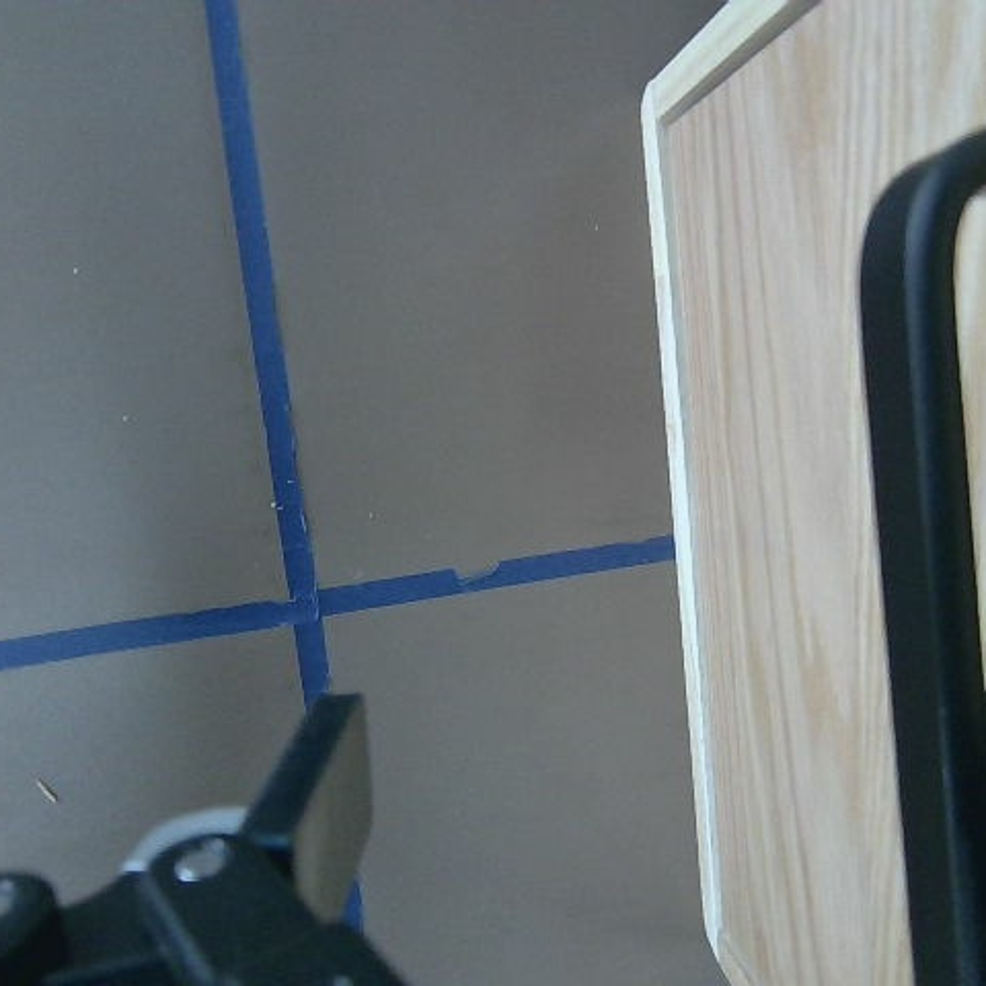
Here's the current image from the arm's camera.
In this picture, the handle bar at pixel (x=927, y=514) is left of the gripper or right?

right

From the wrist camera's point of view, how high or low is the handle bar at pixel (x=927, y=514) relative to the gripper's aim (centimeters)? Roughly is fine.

up by 4

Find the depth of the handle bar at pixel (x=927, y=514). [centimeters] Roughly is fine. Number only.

13

